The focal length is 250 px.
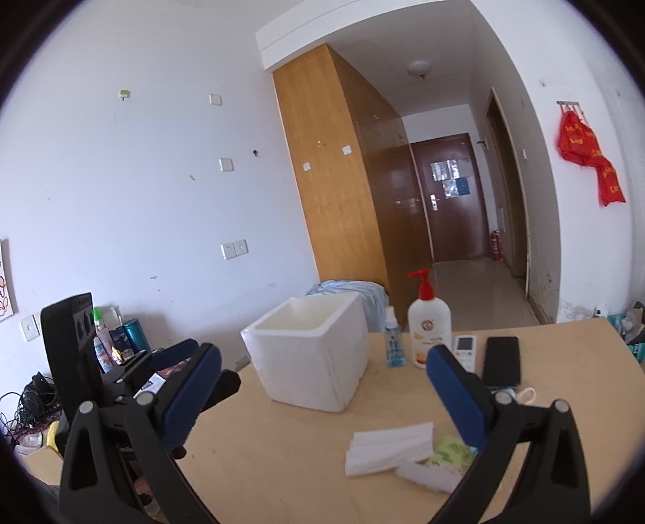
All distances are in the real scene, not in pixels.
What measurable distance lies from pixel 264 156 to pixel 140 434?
1.837m

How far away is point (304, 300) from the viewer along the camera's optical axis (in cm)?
54.0

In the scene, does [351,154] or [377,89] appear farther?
[377,89]

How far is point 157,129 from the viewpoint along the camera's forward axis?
0.922 m

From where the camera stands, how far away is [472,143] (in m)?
2.954

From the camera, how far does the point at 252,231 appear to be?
1.495 m

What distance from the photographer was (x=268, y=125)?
164.0 cm

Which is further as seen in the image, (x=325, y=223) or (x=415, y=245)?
(x=415, y=245)

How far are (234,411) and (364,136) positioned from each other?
1906mm

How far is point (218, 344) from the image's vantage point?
1222mm

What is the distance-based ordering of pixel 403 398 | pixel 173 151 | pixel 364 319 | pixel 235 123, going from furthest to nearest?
pixel 235 123, pixel 173 151, pixel 364 319, pixel 403 398

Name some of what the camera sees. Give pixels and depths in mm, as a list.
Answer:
- white tissues (389, 448): 251 mm

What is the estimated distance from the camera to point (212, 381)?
9.4 centimetres

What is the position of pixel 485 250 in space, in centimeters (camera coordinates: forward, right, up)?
(337.2, 264.3, 38.1)

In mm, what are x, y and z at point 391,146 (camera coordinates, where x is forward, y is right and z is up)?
(2397, 757, 1406)

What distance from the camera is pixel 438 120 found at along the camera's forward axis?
310.6cm

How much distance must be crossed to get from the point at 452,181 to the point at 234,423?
4.095 m

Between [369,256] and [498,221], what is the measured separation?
2.755 meters
